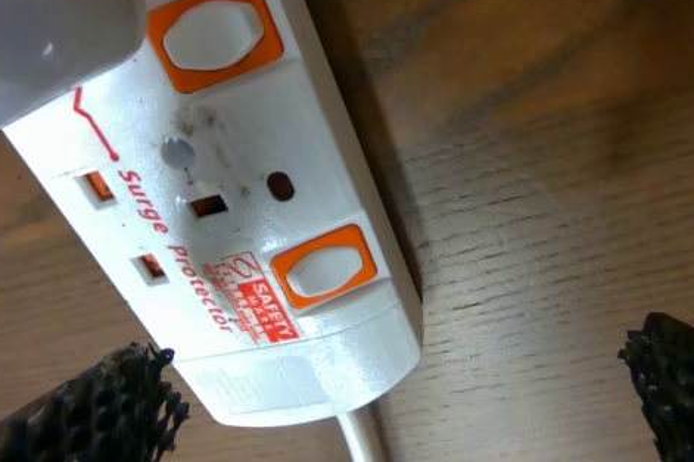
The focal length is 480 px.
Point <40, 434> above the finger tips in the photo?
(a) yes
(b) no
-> b
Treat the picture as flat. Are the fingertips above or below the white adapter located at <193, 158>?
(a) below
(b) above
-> a
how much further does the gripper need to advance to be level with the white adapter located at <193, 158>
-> 18 mm
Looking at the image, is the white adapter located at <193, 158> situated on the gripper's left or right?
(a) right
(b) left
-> b
